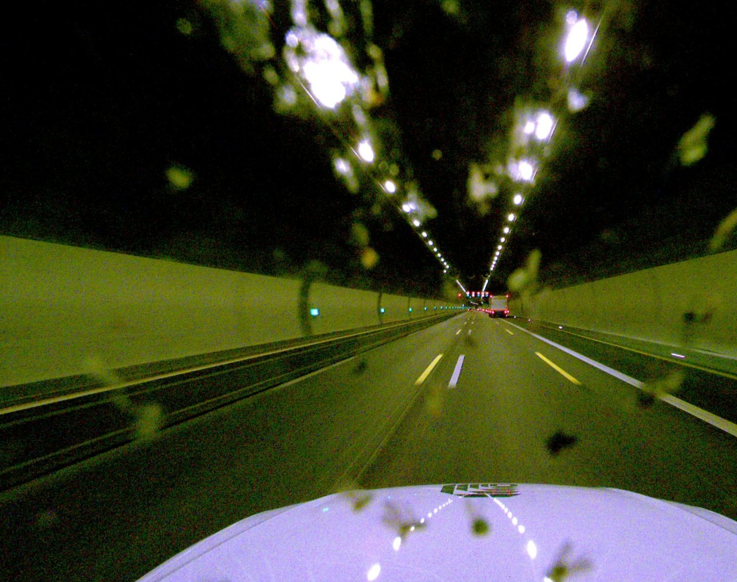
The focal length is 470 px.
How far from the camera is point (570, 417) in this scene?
5.92m

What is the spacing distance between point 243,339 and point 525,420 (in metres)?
16.0

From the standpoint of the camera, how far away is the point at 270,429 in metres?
6.43

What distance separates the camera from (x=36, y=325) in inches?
475

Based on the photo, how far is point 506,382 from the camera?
9083 millimetres

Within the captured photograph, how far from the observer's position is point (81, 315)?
43.4ft

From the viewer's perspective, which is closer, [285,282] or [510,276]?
[285,282]

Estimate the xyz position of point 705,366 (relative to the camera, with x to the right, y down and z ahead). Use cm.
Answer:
(814, 179, 992)

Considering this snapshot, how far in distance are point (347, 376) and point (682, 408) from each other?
704 cm

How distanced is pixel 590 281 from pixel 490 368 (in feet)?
62.0

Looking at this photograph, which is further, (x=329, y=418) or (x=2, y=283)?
(x=2, y=283)

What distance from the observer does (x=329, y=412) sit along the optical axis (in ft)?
23.6

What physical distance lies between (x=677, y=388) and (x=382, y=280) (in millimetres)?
37977

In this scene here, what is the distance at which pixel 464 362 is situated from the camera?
1265 cm

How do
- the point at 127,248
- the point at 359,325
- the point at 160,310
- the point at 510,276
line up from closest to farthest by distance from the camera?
the point at 127,248 → the point at 160,310 → the point at 359,325 → the point at 510,276

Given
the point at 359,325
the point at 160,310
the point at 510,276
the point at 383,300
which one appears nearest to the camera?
the point at 160,310

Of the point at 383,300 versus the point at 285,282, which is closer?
the point at 285,282

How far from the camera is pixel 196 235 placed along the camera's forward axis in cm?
1682

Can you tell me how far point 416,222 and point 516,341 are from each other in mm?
14901

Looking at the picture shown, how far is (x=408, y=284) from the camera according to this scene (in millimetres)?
59454

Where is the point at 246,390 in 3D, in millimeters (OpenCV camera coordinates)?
(-2057, 1774, 9096)

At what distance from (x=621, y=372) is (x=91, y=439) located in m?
9.44

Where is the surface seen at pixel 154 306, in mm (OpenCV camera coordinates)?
(-6062, 472, 15724)
